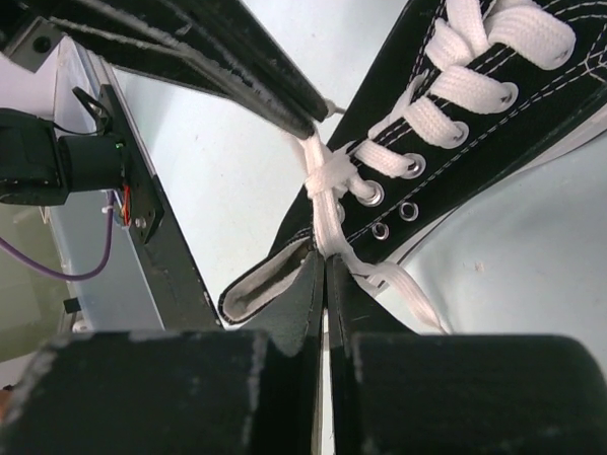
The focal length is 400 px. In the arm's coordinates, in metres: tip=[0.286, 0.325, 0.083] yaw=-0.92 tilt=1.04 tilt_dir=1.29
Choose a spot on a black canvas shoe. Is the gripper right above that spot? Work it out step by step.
Black canvas shoe: at (503, 67)
Spot straight below the gripper: (374, 247)
Gap right in the image ≈ 0.060 m
Gap up in the image ≈ 0.061 m
Image right, in the arm's axes = (cos(yaw), sin(yaw)) = (cos(-0.92), sin(-0.92)) = (0.606, -0.796)
Image up, in the arm's axes = (-sin(yaw), cos(yaw)) = (0.796, 0.606)
Move = gap right × image right + gap up × image up = 0.060 × (0.606, -0.796) + 0.061 × (0.796, 0.606) = (0.085, -0.011) m
Target = tip + move = (0.286, 0.325) + (0.085, -0.011) = (0.371, 0.314) m
Distance to move = √(0.085² + (-0.011)²) = 0.086 m
Lined up (within 0.02 m)? 0.086 ≥ 0.02, so no
